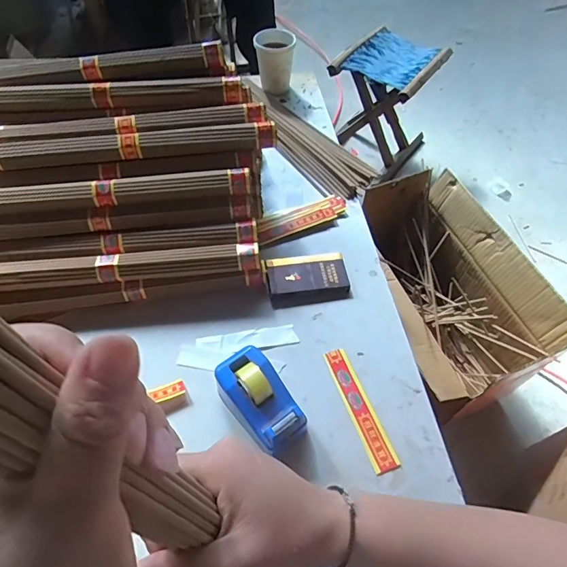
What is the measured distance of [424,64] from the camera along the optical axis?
3.665 ft

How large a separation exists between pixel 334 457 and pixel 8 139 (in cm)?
52.6

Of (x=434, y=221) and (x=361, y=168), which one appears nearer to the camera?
(x=361, y=168)

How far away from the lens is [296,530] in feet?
0.75

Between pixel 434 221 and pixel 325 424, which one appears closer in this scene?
pixel 325 424

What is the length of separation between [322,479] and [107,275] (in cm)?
32.4

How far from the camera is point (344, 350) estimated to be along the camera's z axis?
486 mm

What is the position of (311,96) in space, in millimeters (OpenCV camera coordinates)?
(52, -343, 775)

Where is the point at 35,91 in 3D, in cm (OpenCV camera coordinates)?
(-33.1, -25.6, 56.2)

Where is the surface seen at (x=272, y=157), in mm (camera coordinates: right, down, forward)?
(-18, -200, 668)

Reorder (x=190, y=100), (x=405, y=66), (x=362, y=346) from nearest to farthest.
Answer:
(x=362, y=346), (x=190, y=100), (x=405, y=66)

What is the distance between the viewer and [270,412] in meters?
0.41

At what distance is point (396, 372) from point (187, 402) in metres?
0.23

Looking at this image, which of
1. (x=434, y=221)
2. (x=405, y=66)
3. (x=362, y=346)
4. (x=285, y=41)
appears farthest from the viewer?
(x=405, y=66)

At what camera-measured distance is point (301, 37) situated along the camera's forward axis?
64.37 inches

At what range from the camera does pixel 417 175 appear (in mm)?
848

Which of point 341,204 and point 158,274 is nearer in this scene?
point 158,274

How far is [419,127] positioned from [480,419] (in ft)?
3.17

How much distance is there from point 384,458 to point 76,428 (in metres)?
0.37

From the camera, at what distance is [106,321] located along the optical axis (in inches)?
20.15

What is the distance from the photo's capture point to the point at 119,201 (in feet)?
1.65

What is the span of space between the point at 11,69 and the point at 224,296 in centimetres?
43.0

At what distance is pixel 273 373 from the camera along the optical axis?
0.43 meters
